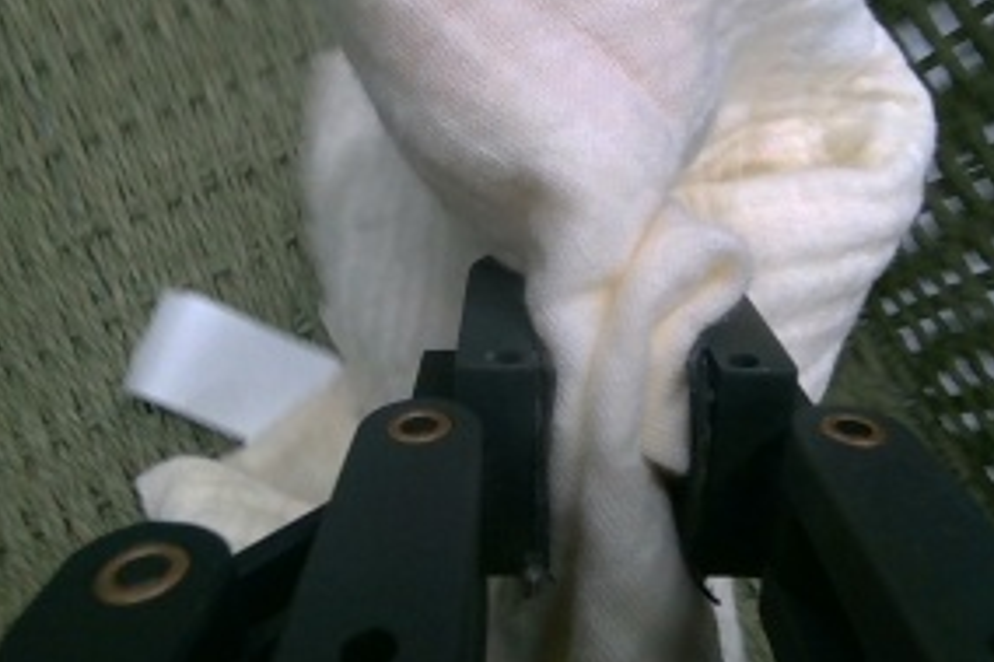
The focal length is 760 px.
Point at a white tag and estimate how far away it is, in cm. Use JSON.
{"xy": [222, 369], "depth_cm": 20.4}
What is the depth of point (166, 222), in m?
0.213
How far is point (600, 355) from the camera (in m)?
0.089
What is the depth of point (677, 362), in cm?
9.1
